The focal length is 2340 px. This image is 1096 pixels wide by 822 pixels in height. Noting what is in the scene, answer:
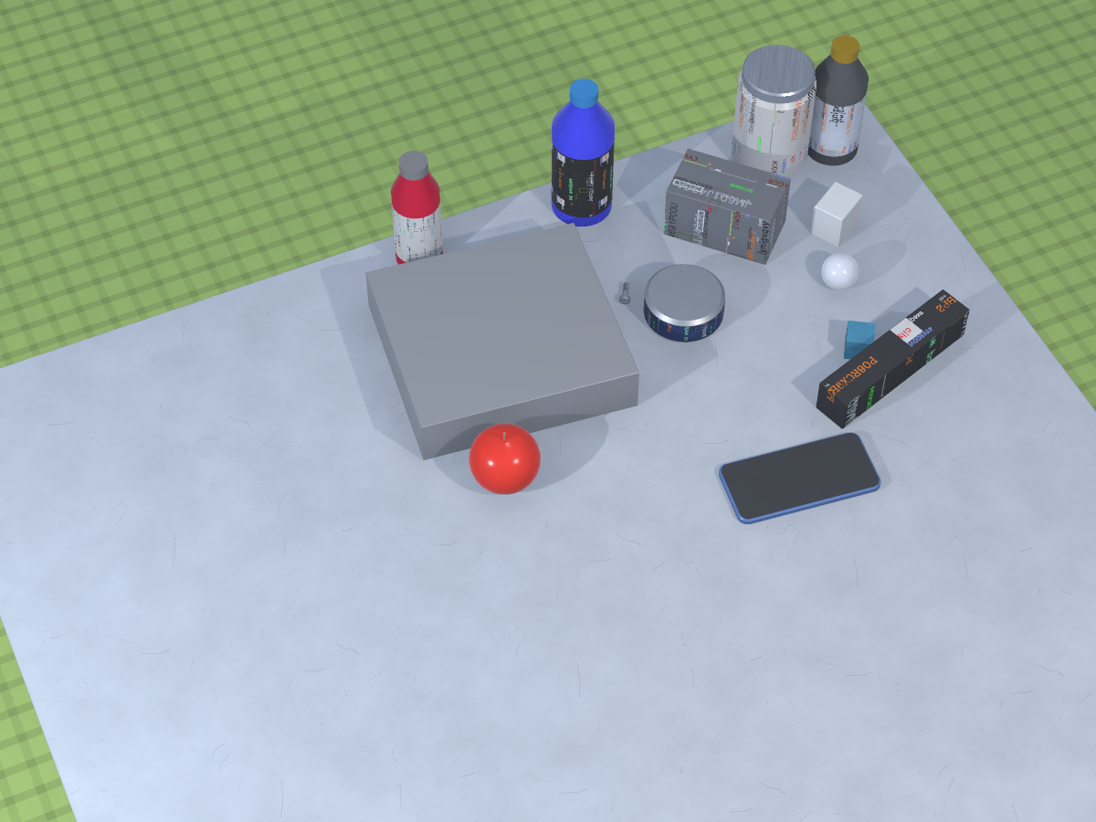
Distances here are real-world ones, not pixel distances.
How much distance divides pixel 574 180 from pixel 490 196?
3.270ft

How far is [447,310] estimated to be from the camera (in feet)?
7.91

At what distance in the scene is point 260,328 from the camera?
246.8cm

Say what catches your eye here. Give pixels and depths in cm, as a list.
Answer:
- bottle (583, 157): 246.8 cm

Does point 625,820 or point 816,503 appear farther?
point 816,503

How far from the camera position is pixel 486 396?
7.688 feet

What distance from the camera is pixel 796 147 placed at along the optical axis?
255.9cm

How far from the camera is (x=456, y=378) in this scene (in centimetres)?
235.7

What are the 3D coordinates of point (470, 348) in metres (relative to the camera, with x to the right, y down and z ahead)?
(-0.079, -0.064, 2.381)

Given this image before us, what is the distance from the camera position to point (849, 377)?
2376 millimetres

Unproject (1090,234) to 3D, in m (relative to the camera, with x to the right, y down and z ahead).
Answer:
(0.800, -0.260, 3.445)

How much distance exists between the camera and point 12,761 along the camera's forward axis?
2913 millimetres

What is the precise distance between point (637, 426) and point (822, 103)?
0.43 m

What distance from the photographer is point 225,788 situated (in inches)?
84.31

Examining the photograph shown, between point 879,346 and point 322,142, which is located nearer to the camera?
point 879,346

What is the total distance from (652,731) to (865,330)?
1.689ft

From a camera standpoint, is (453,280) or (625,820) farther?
(453,280)

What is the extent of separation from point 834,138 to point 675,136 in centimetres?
99.9
